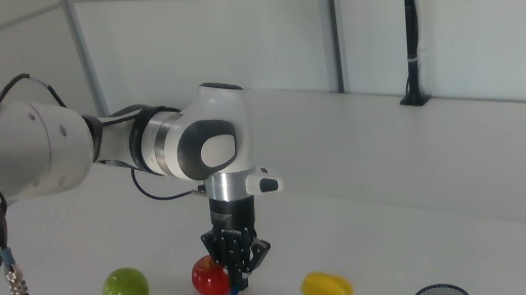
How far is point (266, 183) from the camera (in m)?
1.023
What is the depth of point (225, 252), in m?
1.077
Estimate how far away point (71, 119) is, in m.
0.717
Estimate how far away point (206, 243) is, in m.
1.097
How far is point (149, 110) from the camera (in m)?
0.948
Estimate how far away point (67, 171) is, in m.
0.711
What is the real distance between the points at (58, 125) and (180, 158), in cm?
21.1
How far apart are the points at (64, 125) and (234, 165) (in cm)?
32.0
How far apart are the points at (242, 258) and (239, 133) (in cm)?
22.6
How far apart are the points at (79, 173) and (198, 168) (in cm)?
20.4
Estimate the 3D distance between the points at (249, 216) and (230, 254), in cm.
9.1
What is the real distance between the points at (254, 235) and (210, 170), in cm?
17.7
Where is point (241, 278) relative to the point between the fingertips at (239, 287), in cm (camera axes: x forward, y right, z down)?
-2.3, 0.7, -1.8
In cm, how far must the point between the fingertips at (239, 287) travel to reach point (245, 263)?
5.4
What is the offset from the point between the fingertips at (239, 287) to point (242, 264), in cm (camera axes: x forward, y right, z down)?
-4.0, 1.1, -4.3
